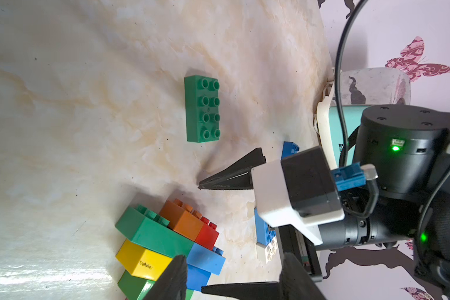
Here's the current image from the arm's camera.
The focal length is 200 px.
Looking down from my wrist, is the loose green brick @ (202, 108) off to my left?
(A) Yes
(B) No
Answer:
A
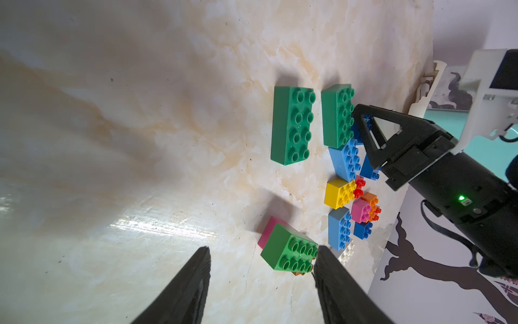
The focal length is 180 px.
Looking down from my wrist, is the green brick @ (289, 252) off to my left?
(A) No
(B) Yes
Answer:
A
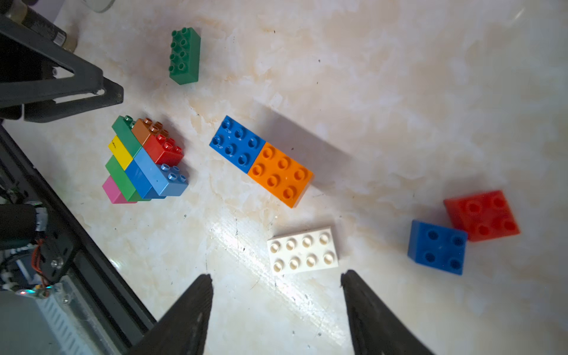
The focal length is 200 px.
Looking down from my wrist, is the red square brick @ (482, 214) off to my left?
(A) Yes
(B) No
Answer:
B
